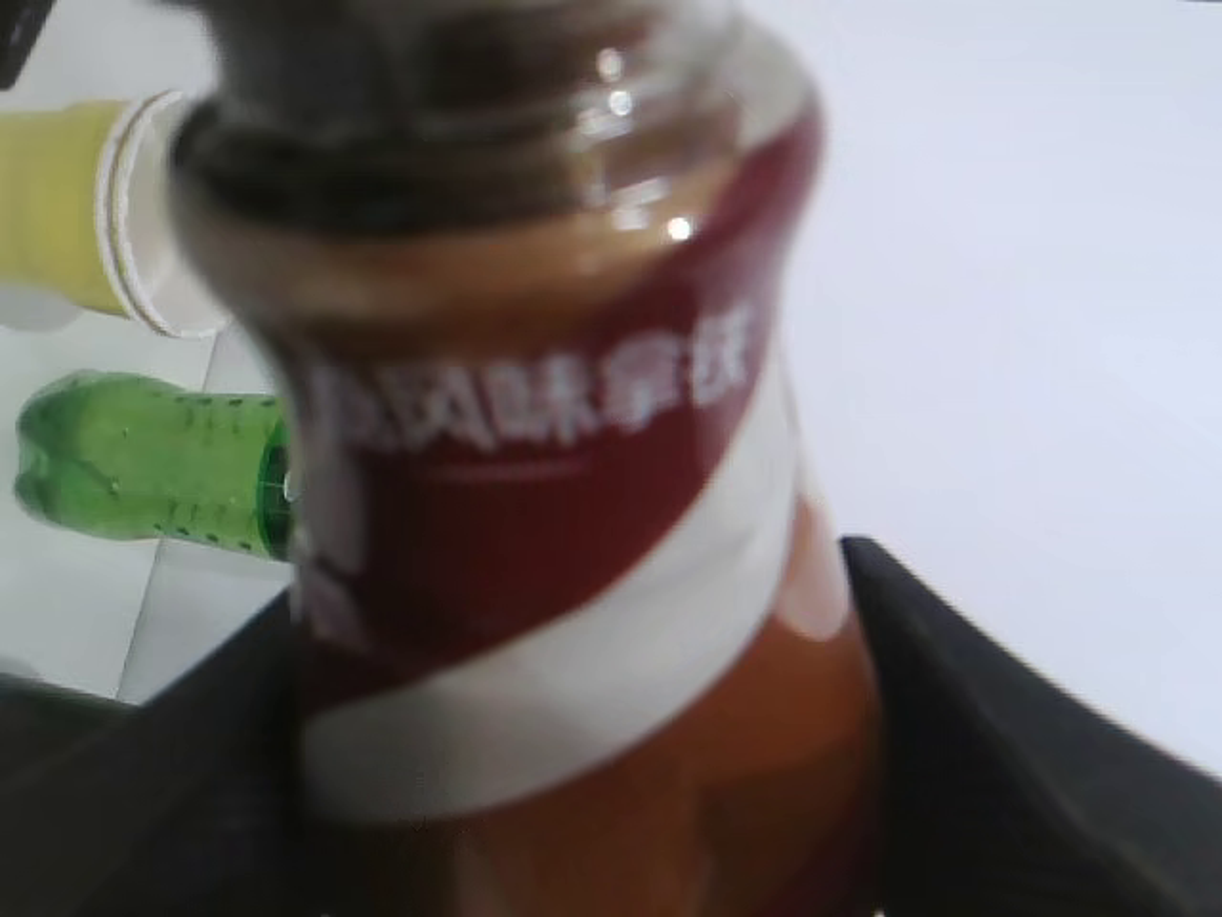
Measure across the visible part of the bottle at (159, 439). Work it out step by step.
Actual span ≈ 5.8 cm
Endpoints: (147, 537), (166, 383)
Span in pixels = sqrt((166 - 147)^2 + (537 - 383)^2) = 155 px
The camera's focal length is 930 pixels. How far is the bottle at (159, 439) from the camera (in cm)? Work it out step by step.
Depth = focal length * actual span / span in pixels = 930 * 5.8 / 155 = 34.8 cm
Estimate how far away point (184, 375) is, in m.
0.424
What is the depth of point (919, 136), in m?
0.507
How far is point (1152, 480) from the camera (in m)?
0.498
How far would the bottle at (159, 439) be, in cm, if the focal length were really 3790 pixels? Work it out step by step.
Depth = focal length * actual span / span in pixels = 3790 * 5.8 / 155 = 141.8 cm
